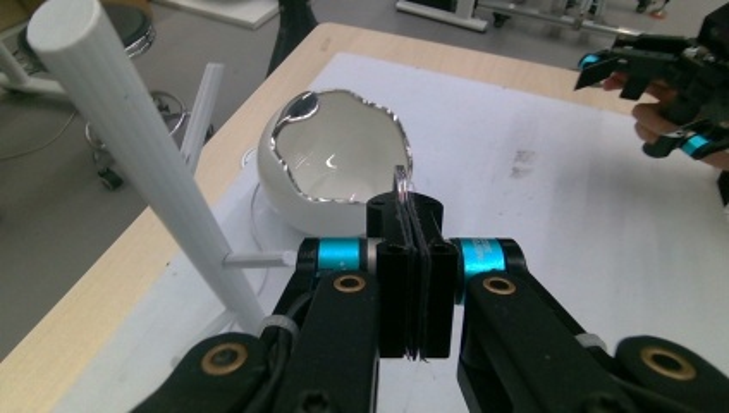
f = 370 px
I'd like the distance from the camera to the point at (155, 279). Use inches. 13 inches.
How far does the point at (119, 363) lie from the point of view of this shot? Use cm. 29 centimeters.
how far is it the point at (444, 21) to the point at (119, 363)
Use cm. 196 centimeters.
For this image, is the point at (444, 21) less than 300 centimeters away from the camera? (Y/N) Y.
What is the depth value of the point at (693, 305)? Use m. 0.33 meters.
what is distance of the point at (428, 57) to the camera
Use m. 0.60 meters.
